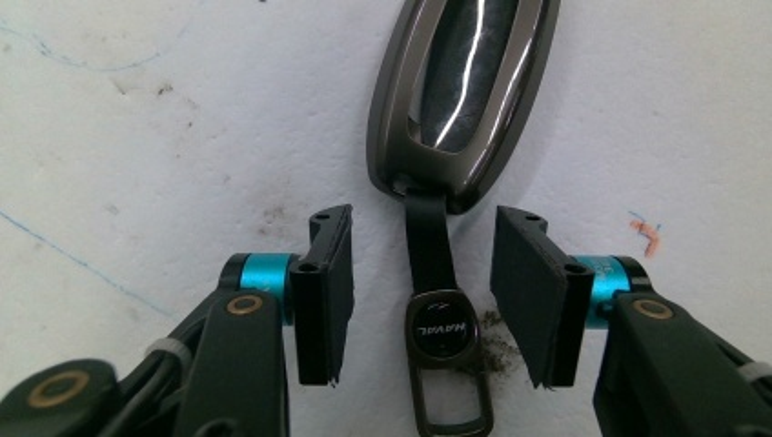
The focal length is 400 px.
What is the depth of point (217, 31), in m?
0.126
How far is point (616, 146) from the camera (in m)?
0.115
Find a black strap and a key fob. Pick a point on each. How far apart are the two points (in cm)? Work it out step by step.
Black strap: at (432, 272), depth ≈ 10.7 cm
Key fob: at (465, 59), depth ≈ 10.3 cm
Gap in the image plane ≈ 5.7 cm
Depth gap = 10.7 - 10.3 = 0.4 cm
Total distance = √(gap in the image plane² + depth gap²) = √(5.7² + 0.4²) = 5.7 cm
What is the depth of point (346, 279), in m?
0.089
